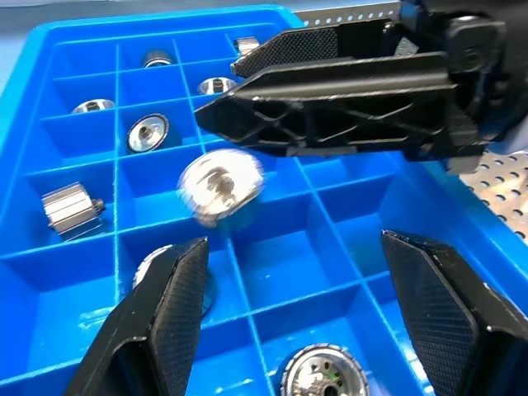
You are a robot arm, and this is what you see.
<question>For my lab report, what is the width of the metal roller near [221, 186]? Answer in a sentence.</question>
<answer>The metal roller near [221, 186] is roughly 1.7 inches across.</answer>
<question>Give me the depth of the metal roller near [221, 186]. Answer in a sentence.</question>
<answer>The distance from the camera to the metal roller near [221, 186] is 6.3 inches.</answer>
